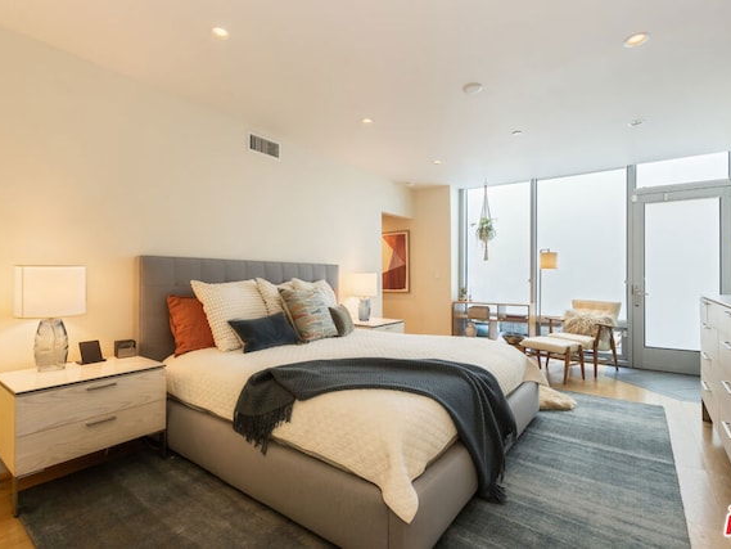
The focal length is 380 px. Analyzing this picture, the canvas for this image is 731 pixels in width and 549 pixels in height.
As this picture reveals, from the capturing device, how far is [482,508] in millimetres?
1955

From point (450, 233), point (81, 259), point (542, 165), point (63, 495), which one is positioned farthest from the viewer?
point (450, 233)

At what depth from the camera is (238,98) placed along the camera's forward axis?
126 inches

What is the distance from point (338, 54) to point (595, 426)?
343cm

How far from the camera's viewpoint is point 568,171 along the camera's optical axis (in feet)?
17.3

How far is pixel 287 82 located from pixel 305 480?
271 cm

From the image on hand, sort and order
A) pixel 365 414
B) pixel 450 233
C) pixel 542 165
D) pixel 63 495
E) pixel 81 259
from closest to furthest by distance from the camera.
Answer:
1. pixel 365 414
2. pixel 63 495
3. pixel 81 259
4. pixel 542 165
5. pixel 450 233

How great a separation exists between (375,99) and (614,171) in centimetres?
392

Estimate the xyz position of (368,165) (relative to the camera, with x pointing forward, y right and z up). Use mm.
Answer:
(5083, 40, 1467)

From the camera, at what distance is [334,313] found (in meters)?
3.57

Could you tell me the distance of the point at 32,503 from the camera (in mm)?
2069

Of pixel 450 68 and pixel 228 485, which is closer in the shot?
pixel 228 485

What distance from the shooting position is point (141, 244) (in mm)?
2981

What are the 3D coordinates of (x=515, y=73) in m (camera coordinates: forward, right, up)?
(2.75, 1.11, 1.47)

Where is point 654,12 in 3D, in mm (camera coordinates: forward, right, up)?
(2092, 1634, 1480)

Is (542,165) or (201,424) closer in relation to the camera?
(201,424)

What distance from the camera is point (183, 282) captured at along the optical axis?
3.11 metres

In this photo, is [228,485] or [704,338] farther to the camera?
[704,338]

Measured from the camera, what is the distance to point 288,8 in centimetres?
213

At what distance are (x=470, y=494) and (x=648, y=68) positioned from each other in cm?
307

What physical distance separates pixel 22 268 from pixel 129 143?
3.97ft

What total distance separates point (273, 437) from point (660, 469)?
2.39 m

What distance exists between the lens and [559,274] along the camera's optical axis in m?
5.62
